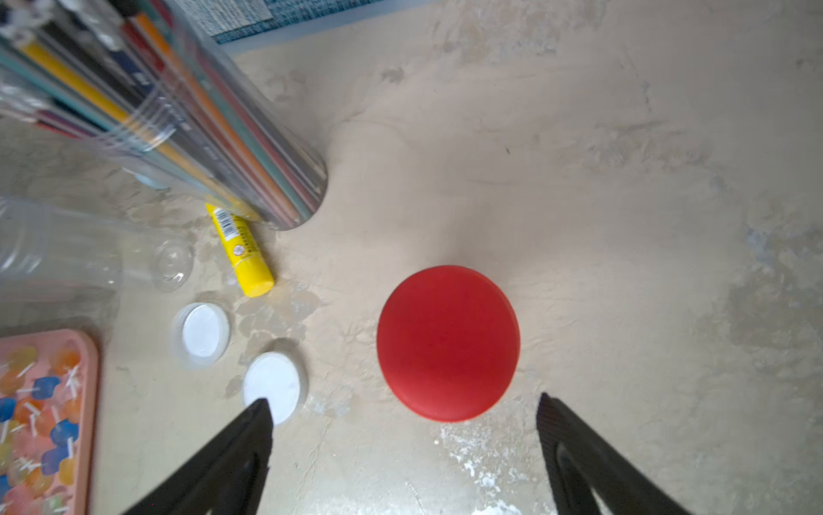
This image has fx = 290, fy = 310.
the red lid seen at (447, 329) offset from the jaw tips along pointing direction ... 0.045 metres
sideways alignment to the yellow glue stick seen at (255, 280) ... Left by 0.134 metres
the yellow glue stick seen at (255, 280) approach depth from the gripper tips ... 0.154 metres
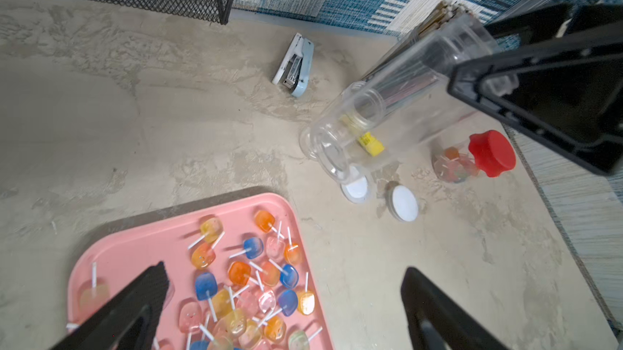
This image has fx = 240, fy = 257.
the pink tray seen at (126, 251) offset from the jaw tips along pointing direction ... 0.094 metres
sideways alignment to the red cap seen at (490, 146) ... Right by 0.326 metres
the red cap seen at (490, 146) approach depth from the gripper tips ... 0.278 metres
